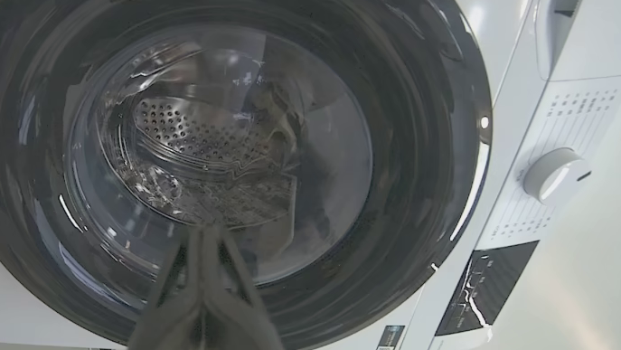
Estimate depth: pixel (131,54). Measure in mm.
351 mm.
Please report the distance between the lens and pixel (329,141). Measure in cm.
43.1 cm.
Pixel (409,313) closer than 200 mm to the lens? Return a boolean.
False
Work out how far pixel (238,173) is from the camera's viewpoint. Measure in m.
0.458 m.
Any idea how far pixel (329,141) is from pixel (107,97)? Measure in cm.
21.2 cm.
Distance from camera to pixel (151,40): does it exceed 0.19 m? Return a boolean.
True
